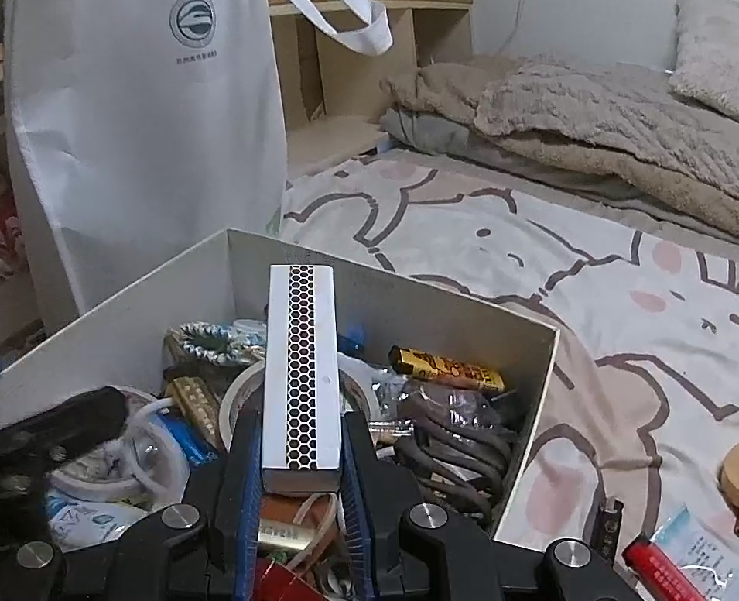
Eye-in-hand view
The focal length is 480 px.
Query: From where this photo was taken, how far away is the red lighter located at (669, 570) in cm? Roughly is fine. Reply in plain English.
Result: Roughly 23 cm from the viewpoint.
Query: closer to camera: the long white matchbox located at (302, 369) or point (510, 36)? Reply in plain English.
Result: Pretty sure it's the long white matchbox located at (302, 369).
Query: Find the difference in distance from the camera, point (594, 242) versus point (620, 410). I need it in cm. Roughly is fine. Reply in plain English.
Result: About 22 cm further away.
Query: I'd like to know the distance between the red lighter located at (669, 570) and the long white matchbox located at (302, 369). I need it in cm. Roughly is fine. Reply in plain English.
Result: That's roughly 29 cm.
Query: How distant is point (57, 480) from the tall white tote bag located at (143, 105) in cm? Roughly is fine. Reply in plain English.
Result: They're about 26 cm apart.
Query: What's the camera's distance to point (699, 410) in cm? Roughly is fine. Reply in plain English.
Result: Maybe 36 cm.
